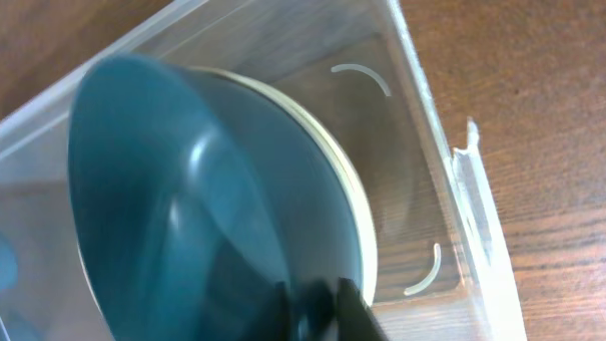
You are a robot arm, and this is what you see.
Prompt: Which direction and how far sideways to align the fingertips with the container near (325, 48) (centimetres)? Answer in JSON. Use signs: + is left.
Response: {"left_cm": -1.2}

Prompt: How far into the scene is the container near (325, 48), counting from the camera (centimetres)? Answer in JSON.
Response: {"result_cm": 19.6}

